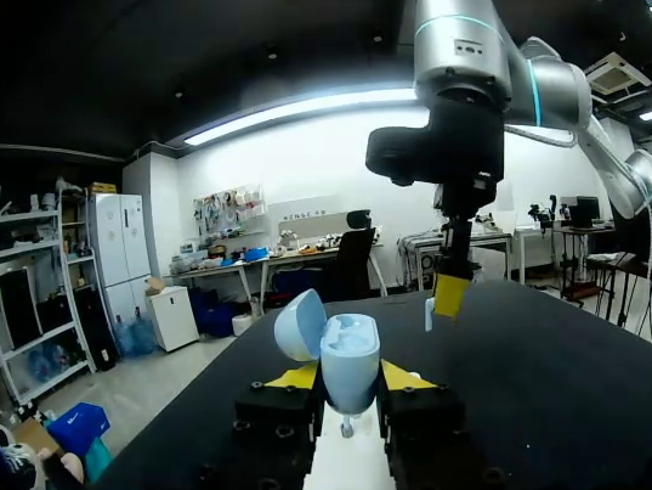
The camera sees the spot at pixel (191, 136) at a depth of 285.5 centimetres.
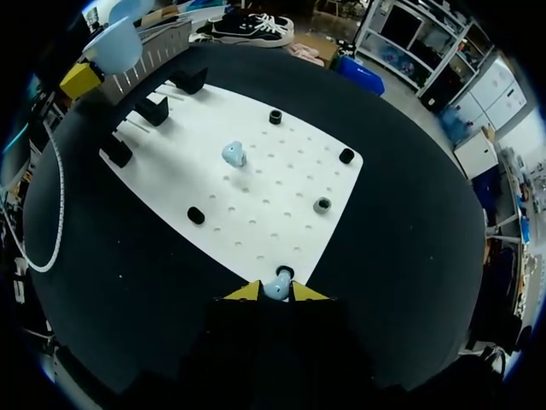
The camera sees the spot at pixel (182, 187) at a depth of 14.1 centimetres.
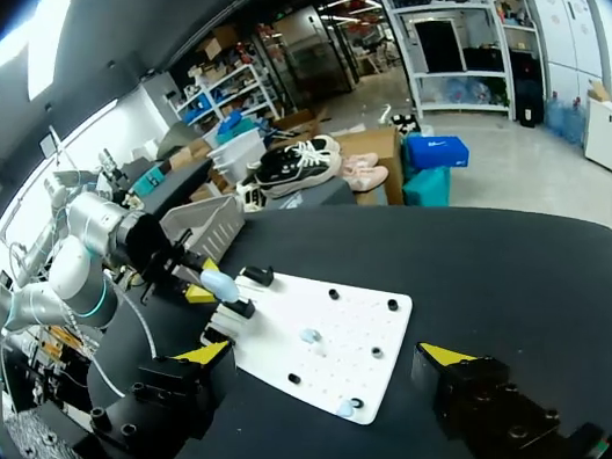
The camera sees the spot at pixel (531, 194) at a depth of 112.4 centimetres.
